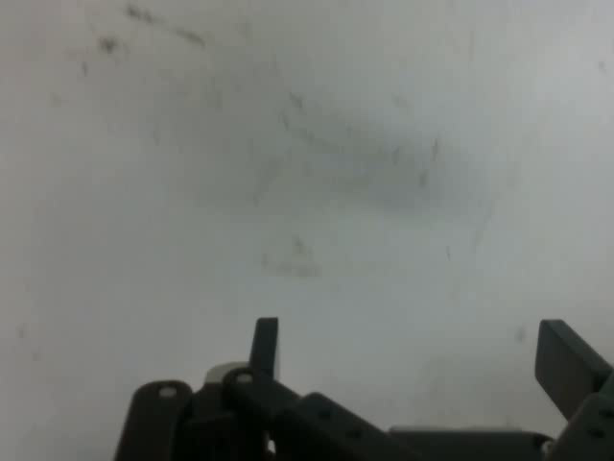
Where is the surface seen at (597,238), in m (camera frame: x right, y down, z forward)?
(0.154, 0.005, 0.311)

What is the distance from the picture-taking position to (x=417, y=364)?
0.313m

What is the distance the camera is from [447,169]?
31.3 centimetres

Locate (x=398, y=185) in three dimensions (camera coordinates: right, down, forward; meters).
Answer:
(0.049, -0.024, 0.314)

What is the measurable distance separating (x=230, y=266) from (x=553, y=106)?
19.3cm

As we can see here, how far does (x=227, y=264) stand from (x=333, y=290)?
2.33 inches

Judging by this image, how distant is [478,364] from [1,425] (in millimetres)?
261

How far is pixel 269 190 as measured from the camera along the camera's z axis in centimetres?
31.5

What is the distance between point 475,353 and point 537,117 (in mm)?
131

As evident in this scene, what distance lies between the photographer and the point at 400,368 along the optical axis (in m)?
0.313

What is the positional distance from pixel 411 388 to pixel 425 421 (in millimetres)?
19

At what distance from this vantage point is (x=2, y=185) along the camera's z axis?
12.52 inches

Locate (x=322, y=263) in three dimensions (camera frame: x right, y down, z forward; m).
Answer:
(0.008, 0.018, 0.315)

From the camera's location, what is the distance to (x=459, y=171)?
0.313 m

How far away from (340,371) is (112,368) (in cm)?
12.4

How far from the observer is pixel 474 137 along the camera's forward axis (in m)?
0.313

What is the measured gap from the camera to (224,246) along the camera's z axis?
31.6 centimetres

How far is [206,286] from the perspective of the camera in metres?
0.317
